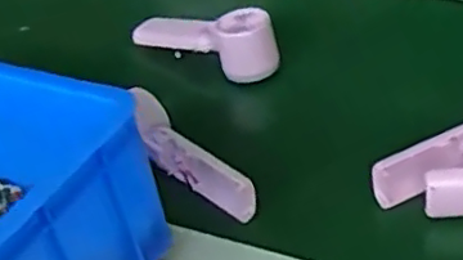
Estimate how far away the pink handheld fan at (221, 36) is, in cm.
73.8
